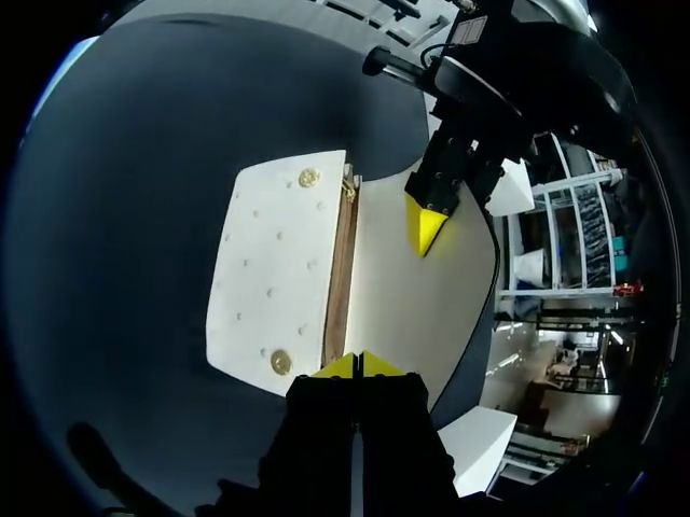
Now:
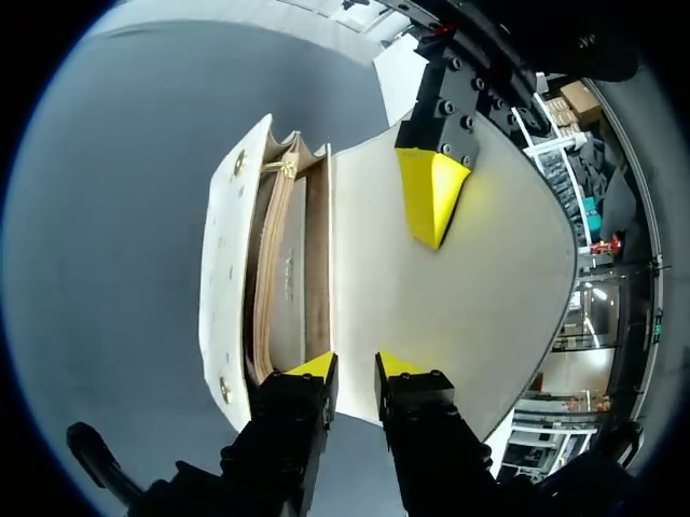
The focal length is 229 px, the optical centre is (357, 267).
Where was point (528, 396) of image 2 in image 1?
[528, 432]
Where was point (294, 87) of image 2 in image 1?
[340, 100]
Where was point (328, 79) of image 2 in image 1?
[372, 94]
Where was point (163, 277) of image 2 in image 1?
[201, 256]
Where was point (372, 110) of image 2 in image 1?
[411, 129]
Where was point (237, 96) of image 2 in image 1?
[286, 102]
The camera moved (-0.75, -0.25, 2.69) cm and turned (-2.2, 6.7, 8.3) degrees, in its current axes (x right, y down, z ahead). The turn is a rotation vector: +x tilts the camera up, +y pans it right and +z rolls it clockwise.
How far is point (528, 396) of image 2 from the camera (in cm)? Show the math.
Match in image 1: (528, 432)
Lens distortion: too large to triangulate
Depth ≈ 218.0 cm
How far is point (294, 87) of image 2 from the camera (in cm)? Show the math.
Match in image 1: (340, 100)
Lens distortion: too large to triangulate
Depth ≈ 28.5 cm
